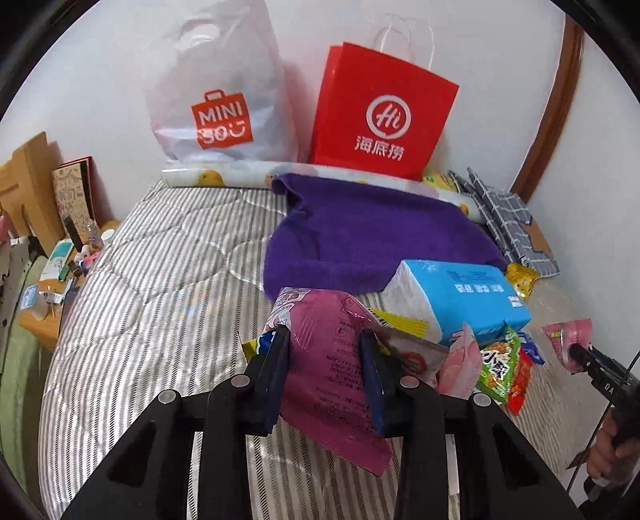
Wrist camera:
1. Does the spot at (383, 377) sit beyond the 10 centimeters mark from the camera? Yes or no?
No
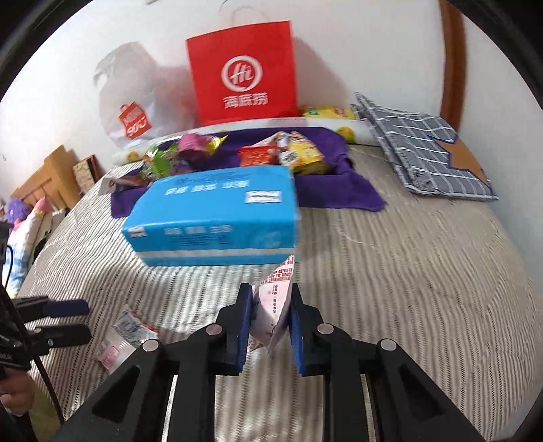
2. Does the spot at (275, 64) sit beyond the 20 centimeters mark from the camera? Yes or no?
Yes
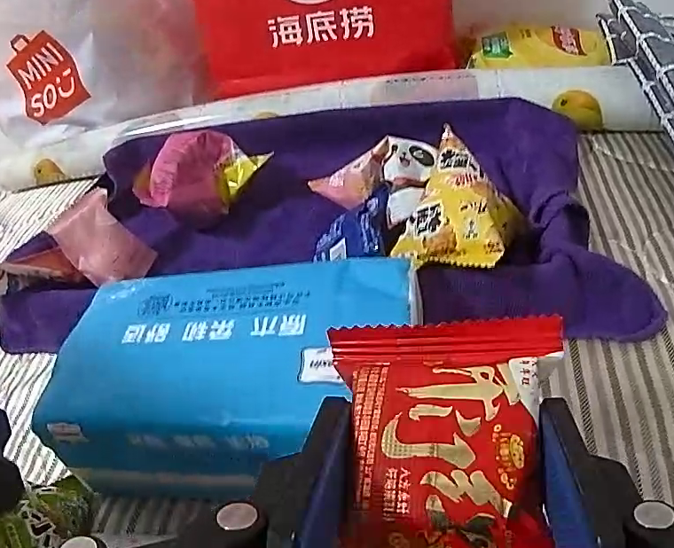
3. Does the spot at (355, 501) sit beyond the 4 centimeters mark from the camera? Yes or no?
Yes
